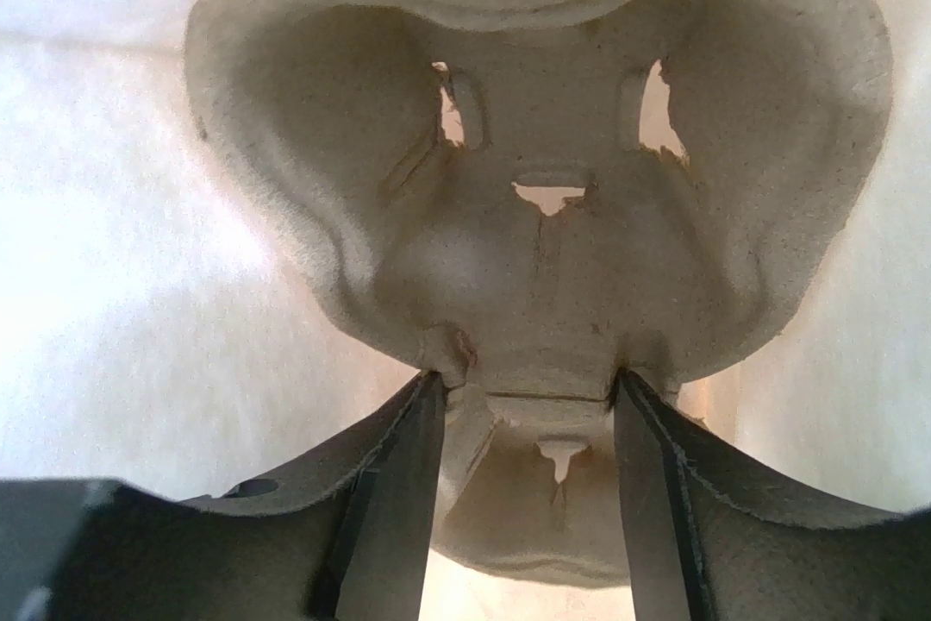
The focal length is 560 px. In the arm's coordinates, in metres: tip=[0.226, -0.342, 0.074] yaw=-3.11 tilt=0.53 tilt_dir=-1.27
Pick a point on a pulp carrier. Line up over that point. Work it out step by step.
Pulp carrier: at (544, 259)
Spot straight below the gripper: (530, 387)
Error right in the picture ~ 0.002 m
Error up in the picture ~ 0.034 m
Picture right, in the arm's axes = (cos(yaw), sin(yaw)) = (cos(-3.11), sin(-3.11)) = (-1.000, -0.032)
Picture up, in the arm's axes = (-sin(yaw), cos(yaw)) = (0.032, -1.000)
Move = error right * picture right + error up * picture up = 0.002 * (-1.000, -0.032) + 0.034 * (0.032, -1.000) = (-0.001, -0.034) m
Goal = tip + move = (0.226, -0.342) + (-0.001, -0.034) = (0.225, -0.376) m
Length of the move = sqrt((-0.001)**2 + (-0.034)**2) = 0.034 m
Lined up before the move (within 0.02 m)? 0.034 >= 0.02, so no
